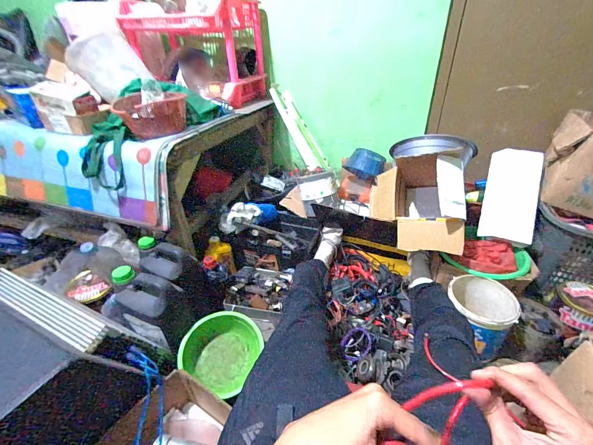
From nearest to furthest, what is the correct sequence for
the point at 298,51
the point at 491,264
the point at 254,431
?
the point at 254,431, the point at 491,264, the point at 298,51

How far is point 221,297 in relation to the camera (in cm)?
100.9

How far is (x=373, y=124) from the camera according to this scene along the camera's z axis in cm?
125.5

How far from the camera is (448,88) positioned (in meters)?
1.124

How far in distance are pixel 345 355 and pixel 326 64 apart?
1.151 m

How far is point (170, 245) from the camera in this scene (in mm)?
912

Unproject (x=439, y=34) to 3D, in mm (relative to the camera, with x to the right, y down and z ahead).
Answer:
(528, -687, 1016)

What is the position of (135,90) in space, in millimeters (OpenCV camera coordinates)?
(-480, -396, 894)

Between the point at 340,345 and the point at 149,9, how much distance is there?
4.234 feet

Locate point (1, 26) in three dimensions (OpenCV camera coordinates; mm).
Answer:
(-1291, -864, 1342)

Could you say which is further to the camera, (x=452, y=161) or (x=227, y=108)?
(x=227, y=108)

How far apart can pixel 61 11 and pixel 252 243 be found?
42.06 inches

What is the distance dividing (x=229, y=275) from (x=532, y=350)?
950 millimetres

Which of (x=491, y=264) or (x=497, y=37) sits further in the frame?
(x=497, y=37)

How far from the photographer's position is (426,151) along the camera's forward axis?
1012 mm

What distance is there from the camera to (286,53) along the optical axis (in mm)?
1240

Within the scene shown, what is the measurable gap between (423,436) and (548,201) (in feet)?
3.433

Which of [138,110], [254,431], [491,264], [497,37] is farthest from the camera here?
[497,37]

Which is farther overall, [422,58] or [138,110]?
[422,58]

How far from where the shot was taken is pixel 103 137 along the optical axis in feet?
2.713

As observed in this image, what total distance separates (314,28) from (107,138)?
35.63 inches

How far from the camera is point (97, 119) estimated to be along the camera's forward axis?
927 millimetres

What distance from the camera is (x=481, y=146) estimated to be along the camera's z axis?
1175mm
